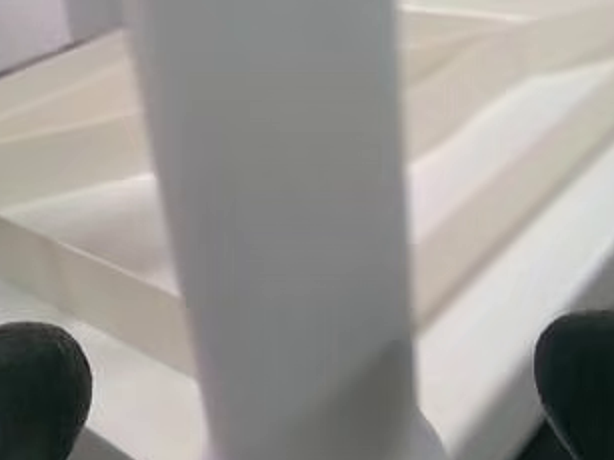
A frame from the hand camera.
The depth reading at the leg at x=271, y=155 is 3.5 in.
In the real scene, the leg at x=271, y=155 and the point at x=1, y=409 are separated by 1.5 in, point to point.
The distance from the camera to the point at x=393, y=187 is 3.8 in.
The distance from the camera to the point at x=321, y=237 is 3.7 in.
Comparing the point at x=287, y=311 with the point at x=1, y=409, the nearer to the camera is the point at x=1, y=409.
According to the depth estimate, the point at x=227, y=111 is 3.4 in from the camera.
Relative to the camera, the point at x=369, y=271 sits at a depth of 3.9 in.
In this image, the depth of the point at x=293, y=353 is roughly 3.9 in.
